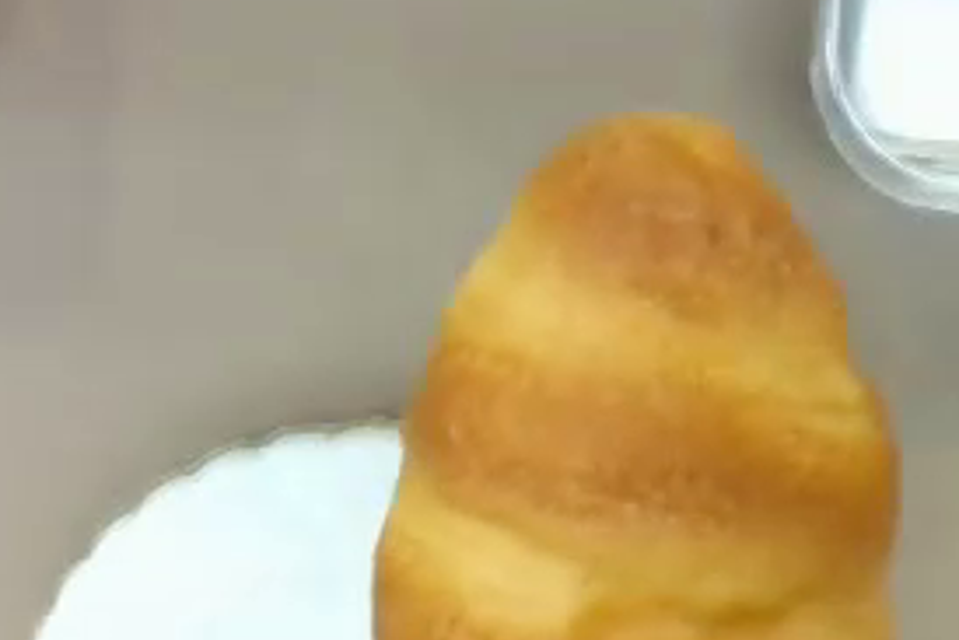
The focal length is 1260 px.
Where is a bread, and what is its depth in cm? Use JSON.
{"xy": [631, 631], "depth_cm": 9.6}
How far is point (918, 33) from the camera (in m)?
0.298
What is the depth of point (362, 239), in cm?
31.5
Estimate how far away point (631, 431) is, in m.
0.096
